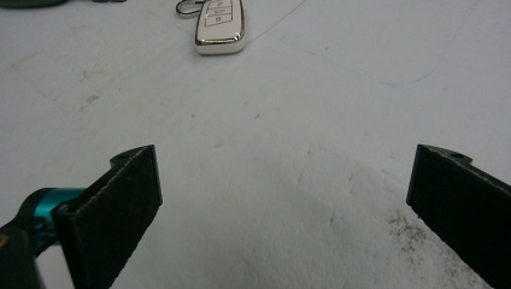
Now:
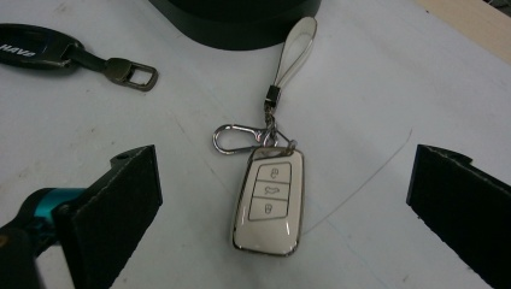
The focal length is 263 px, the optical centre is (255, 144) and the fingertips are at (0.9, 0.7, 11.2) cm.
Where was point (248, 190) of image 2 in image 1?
[203, 15]
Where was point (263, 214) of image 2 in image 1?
[215, 22]
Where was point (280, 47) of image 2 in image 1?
out of view
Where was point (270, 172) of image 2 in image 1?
[217, 4]
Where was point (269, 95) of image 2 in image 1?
out of view
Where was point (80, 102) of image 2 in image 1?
[72, 15]
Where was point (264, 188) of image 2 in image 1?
[214, 11]
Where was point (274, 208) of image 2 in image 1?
[222, 18]
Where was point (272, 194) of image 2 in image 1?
[220, 12]
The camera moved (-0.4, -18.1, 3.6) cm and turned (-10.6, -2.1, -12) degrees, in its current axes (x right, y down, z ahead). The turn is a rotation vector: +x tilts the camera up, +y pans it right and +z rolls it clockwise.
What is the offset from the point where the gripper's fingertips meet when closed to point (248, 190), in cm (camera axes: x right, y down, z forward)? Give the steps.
Match in image 1: (203, 15)
Lens distortion: small
With the camera's turn undone = (203, 15) rotated by (10.6, 2.1, 12) degrees = (244, -59)
Parallax in y = -59 - 190 = -249 px
Pixels from centre = -59 - 144 = -203 px
Depth = (focal length * move down - pixels from centre * move ahead) / parallax = (263 * (-18.1) - (-203) * 3.6) / (-249) = (-4760.3 - (-730.8)) / (-249) = -4029.5 / (-249) = 16.2 cm
Right of the camera = (x - centre x) * depth / focal length = (248 - 255) * 16.2 / 263 = -0.4 cm
Down from the camera = (y - centre y) * depth / focal length = (190 - 144) * 16.2 / 263 = 2.8 cm
Offset = (right, down, depth) - fingertips = (-0.4, 2.8, 16.2) - (0.9, 0.7, 11.2) = (-1.3, 2.1, 5.0) cm
Between the fingers? no
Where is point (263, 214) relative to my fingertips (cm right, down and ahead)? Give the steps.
Match in image 1: (215, 22)
Lens distortion: small
With the camera's turn undone = (215, 22) rotated by (10.6, 2.1, 12) degrees = (255, -48)
Parallax in y = -48 - 214 = -262 px
Pixels from centre = -48 - 144 = -192 px
Depth = (focal length * move down - pixels from centre * move ahead) / parallax = (263 * (-18.1) - (-192) * 3.6) / (-262) = (-4760.3 - (-691.2)) / (-262) = -4069.1 / (-262) = 15.5 cm
Right of the camera = (x - centre x) * depth / focal length = (263 - 255) * 15.5 / 263 = 0.5 cm
Down from the camera = (y - centre y) * depth / focal length = (214 - 144) * 15.5 / 263 = 4.1 cm
Offset = (right, down, depth) - fingertips = (0.5, 4.1, 15.5) - (0.9, 0.7, 11.2) = (-0.4, 3.4, 4.3) cm
Between the fingers? no
